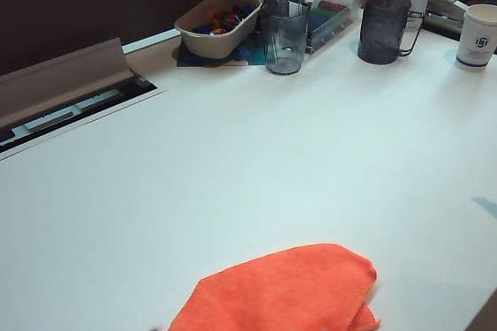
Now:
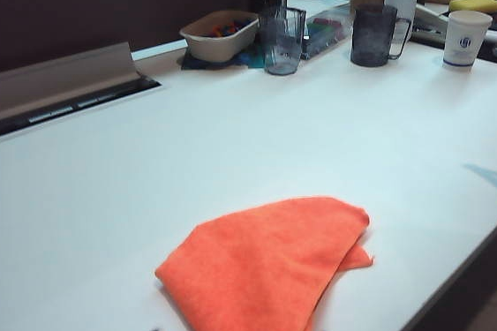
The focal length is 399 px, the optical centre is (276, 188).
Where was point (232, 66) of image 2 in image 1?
[231, 62]
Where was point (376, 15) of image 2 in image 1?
[387, 9]
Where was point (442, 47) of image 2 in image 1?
[456, 38]
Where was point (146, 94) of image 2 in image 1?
[141, 99]
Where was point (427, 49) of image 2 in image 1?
[440, 41]
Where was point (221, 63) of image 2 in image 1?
[219, 59]
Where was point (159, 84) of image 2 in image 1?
[154, 86]
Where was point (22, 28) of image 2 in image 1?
[4, 31]
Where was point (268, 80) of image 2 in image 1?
[270, 81]
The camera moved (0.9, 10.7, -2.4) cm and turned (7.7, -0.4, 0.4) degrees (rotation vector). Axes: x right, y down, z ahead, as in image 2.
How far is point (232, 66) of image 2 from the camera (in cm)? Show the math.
Same point in image 1: (231, 62)
Lens distortion: small
Without the rotation = (231, 62) rotated by (-7.7, 0.4, -0.4) degrees = (235, 119)
Shift in y = 119 - 66 = 53 px
Pixels from centre = 119 - 188 = -69 px
Depth = (focal length · move down - pixels from centre · move ahead) / shift = (399 · 10.7 - (-69) · (-2.4)) / 53 = (4269.3 - 165.6) / 53 = 4103.7 / 53 = 77.4 cm
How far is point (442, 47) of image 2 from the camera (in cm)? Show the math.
Same point in image 1: (456, 38)
Lens distortion: small
Without the rotation = (456, 38) rotated by (-7.7, 0.4, -0.4) degrees = (451, 95)
Shift in y = 95 - 47 = 48 px
Pixels from centre = 95 - 188 = -93 px
Depth = (focal length · move down - pixels from centre · move ahead) / shift = (399 · 10.7 - (-93) · (-2.4)) / 48 = (4269.3 - 223.2) / 48 = 4046.1 / 48 = 84.3 cm
